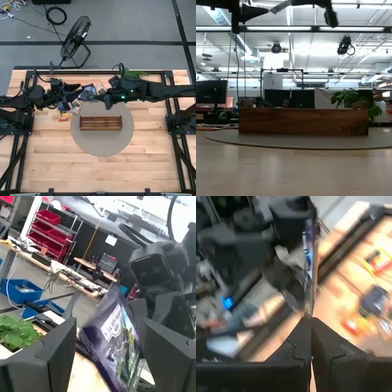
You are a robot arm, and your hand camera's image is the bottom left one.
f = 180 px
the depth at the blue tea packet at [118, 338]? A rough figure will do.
6 inches.
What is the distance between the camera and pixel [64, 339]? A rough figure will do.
3 inches.
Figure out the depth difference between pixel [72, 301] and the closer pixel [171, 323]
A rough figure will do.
84 inches.
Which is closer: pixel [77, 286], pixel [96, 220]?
Pixel [77, 286].
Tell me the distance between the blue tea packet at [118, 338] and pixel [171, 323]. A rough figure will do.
4 inches.
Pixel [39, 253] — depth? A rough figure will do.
92 inches.
